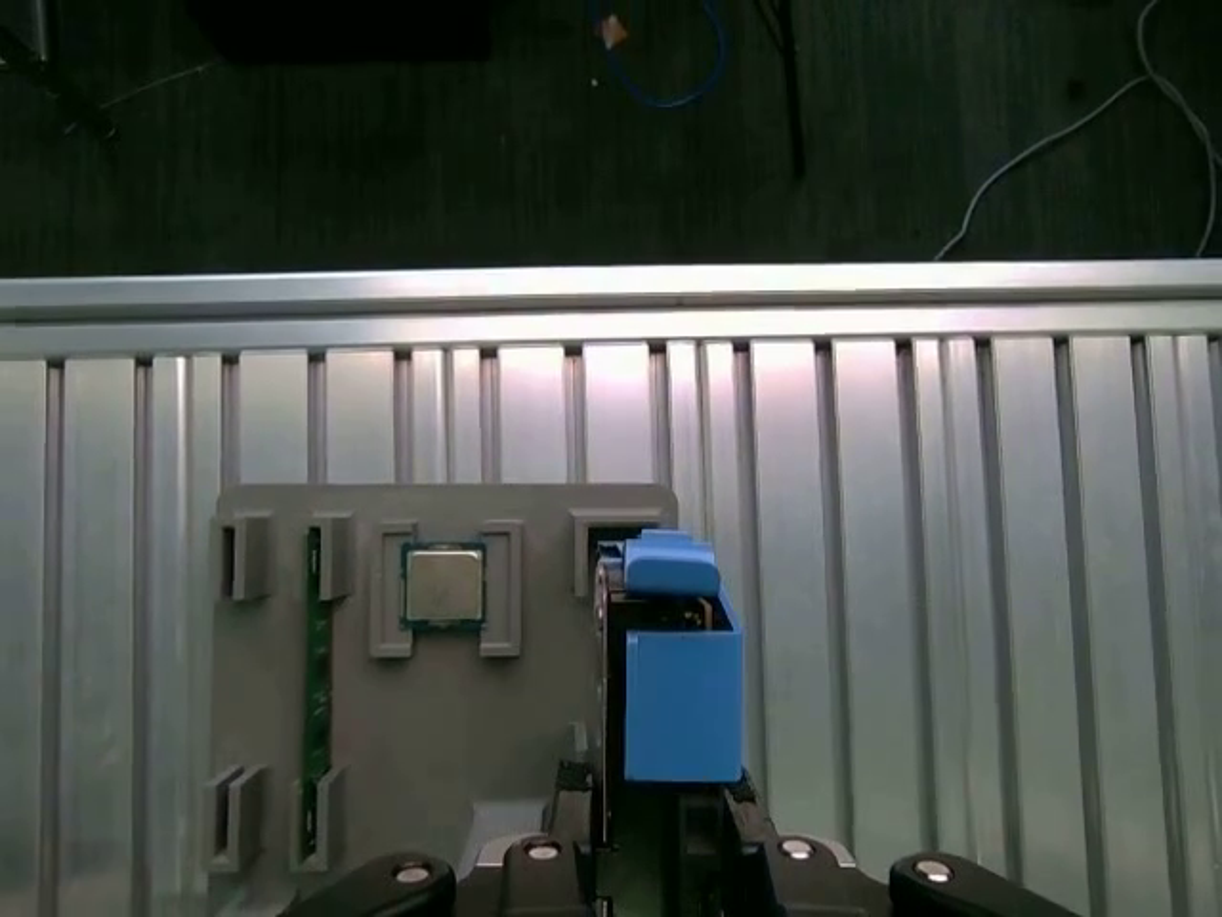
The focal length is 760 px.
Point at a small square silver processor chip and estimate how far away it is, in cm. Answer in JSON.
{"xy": [443, 597], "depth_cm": 32.2}
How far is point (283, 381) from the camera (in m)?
0.34
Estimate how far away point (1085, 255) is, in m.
1.23
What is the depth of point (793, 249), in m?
1.20
